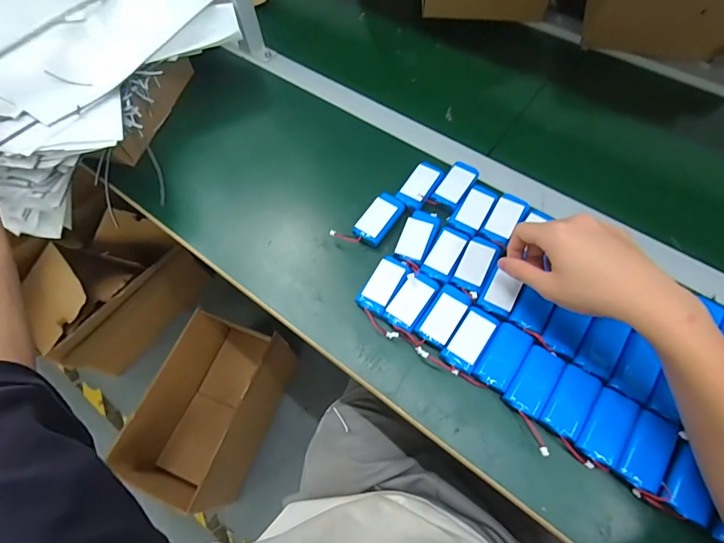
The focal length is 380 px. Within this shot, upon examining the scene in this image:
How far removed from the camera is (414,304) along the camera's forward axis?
16.50 inches

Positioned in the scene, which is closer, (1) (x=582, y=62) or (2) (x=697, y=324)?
(2) (x=697, y=324)

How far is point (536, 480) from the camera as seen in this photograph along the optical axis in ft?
1.186

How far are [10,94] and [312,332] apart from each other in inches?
17.83

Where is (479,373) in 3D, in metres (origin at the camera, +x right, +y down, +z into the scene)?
(0.121, 0.104, 0.390)

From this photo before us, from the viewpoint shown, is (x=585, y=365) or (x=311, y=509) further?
(x=311, y=509)

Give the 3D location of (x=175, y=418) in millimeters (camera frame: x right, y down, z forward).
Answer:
(-466, 368, 950)

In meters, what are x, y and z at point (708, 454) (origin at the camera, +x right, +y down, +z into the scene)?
(0.262, 0.139, 0.288)

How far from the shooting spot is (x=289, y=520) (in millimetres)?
429

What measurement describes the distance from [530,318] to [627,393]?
4.35 inches

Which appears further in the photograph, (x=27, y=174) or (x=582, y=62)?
(x=582, y=62)

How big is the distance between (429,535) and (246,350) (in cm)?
78.0

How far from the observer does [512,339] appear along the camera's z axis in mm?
401

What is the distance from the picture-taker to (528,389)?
383mm

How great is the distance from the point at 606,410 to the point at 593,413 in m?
0.012

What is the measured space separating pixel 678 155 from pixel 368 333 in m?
0.674

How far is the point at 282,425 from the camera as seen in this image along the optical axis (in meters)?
1.084

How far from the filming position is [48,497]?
0.218 meters

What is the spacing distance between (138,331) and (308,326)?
956 mm

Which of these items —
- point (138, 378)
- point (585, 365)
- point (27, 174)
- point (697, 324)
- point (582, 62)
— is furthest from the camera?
point (138, 378)

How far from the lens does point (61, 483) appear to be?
23.1 cm

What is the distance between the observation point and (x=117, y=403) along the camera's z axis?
1124 mm

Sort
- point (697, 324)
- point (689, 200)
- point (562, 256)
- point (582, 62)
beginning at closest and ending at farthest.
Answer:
point (697, 324) < point (562, 256) < point (582, 62) < point (689, 200)
